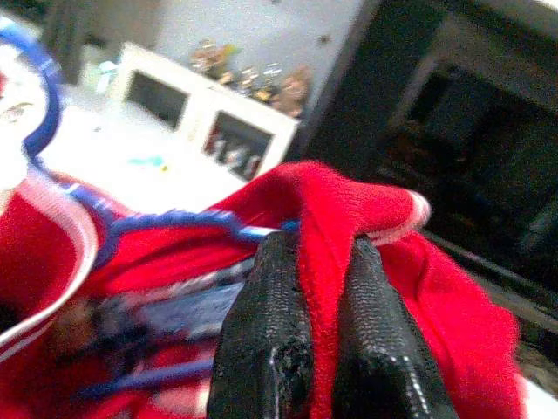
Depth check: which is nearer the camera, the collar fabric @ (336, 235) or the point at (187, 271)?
the collar fabric @ (336, 235)
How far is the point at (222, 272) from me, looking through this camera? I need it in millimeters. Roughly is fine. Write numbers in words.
one hundred forty millimetres
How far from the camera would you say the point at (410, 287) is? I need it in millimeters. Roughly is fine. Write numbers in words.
one hundred fourteen millimetres
